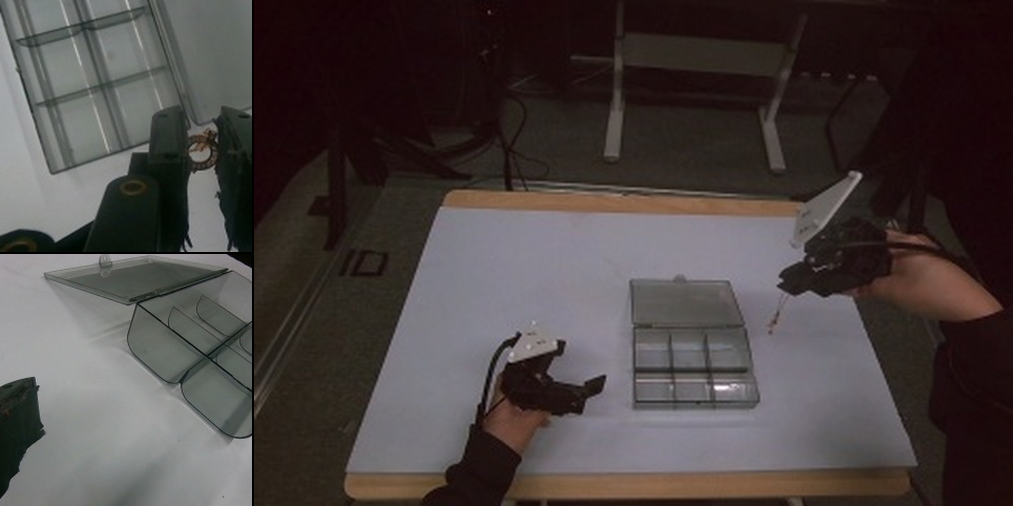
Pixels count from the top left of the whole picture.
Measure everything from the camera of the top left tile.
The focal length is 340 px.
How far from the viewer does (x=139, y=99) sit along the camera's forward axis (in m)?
0.326

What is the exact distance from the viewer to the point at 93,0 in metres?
0.330

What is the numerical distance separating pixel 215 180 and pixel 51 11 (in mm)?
230

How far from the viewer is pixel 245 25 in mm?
336

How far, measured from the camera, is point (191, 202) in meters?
0.324

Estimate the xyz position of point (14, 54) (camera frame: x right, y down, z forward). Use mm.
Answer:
(-101, -66, 321)

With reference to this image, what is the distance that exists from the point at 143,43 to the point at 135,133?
88 millimetres

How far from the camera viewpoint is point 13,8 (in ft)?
1.074

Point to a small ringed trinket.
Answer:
(200,149)

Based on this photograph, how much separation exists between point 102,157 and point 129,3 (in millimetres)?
154

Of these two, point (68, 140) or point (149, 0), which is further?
point (68, 140)

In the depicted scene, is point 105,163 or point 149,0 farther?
point 105,163

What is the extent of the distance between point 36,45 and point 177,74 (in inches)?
5.43

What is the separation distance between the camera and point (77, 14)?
0.329 m

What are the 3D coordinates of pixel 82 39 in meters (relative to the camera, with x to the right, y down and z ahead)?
(-0.041, -0.083, 0.327)

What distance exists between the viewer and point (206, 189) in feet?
1.069

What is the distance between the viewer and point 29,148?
0.323 metres
